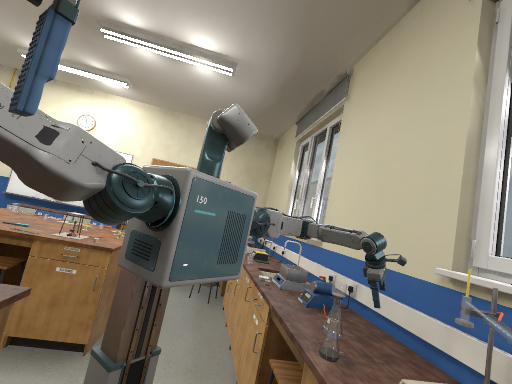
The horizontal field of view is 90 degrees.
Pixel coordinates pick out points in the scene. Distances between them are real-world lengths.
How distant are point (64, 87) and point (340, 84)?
484.6cm

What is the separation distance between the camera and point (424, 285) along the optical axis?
50.67 inches

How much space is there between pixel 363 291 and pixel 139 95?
4.68 metres

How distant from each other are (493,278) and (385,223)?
62.9 centimetres

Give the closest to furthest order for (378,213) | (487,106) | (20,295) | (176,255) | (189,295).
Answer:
(176,255) < (20,295) < (487,106) < (378,213) < (189,295)

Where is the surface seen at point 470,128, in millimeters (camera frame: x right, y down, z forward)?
(1057, -313, 1252)

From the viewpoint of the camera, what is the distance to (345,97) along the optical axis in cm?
261.0

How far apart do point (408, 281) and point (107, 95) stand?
5.46 meters

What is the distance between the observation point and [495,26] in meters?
1.31

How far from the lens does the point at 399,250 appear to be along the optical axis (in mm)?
1497

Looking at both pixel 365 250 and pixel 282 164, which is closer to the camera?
pixel 365 250

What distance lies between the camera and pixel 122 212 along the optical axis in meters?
0.47

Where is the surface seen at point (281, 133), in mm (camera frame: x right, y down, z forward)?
(501, -1149, 4991)

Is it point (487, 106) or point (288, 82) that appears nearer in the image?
point (487, 106)

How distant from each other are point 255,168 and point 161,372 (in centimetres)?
376.8

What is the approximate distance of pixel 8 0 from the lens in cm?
274.0

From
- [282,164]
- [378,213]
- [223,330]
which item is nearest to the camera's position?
[378,213]

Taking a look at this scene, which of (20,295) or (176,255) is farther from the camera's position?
(20,295)

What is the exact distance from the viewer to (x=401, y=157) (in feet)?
5.43

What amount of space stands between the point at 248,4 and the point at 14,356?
3.36 m

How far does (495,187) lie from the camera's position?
1128 mm

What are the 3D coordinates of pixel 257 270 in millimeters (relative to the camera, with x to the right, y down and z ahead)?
(15, 776, 2512)

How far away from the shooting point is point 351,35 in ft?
7.42
